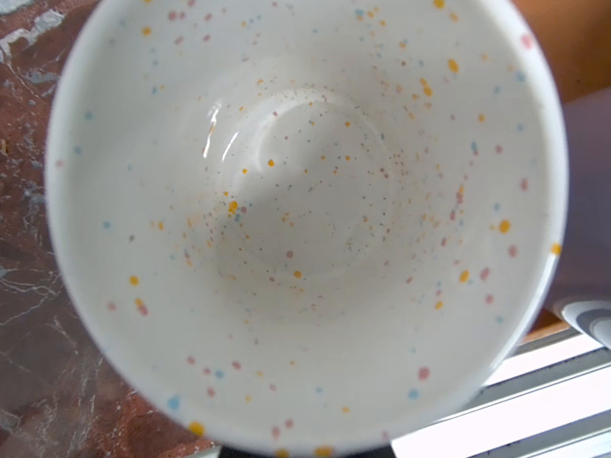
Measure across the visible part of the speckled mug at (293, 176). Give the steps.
Physical size ≈ 9.0 cm
Endpoints: (45, 179), (566, 173)
Size in pixels = √((566 - 45)² + (179 - 173)²) = 521 px
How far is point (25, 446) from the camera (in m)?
0.173
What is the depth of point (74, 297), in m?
0.058
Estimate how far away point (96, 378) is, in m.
0.171
